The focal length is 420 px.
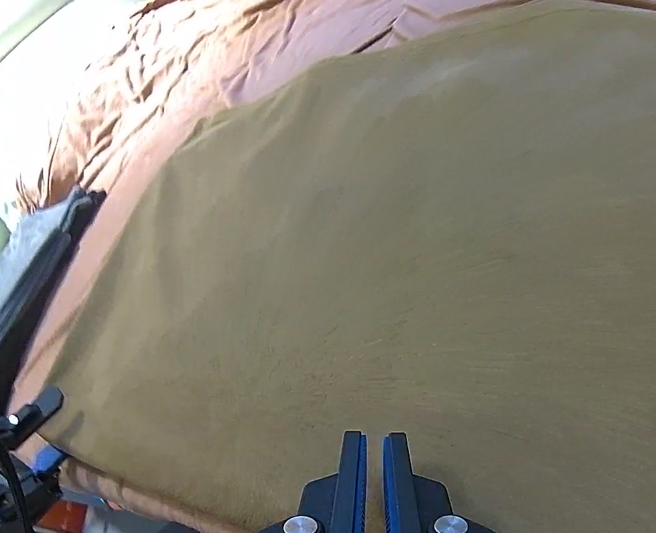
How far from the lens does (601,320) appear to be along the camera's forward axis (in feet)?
0.362

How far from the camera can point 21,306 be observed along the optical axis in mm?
424

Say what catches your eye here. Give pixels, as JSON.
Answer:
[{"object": "tan cloth", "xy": [513, 258]}]

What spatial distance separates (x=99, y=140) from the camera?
2.463 feet

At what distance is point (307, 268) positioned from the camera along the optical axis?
0.195 meters

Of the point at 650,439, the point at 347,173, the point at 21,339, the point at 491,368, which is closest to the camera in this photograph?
the point at 650,439

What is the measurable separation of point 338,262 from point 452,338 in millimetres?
66

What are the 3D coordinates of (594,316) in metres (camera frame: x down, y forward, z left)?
(0.013, 0.112, -0.080)

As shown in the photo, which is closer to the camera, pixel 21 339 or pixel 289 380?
pixel 289 380

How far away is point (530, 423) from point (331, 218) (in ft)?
0.431

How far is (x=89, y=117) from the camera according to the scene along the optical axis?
0.773m

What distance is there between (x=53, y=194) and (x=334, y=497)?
896 mm

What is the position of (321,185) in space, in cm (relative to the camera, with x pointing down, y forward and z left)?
(-4.2, 22.4, 0.4)

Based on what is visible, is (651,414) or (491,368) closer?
(651,414)

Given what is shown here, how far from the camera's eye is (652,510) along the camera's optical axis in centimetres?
7.3

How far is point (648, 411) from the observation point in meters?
0.088

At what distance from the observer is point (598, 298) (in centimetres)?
11.5

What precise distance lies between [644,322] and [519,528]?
0.229 feet
